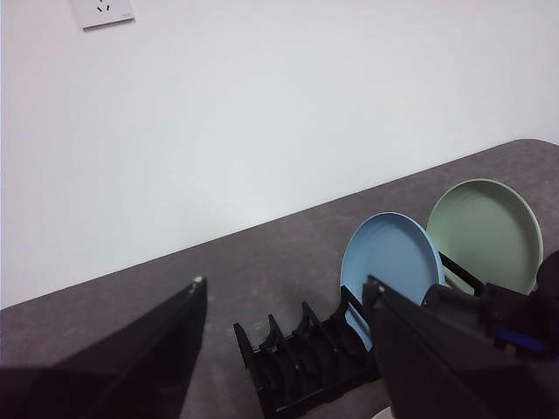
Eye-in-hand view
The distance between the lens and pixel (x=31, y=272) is 797 millimetres.
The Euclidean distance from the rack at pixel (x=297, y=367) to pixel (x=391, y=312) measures 456 millimetres.
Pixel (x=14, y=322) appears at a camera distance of 762 millimetres.
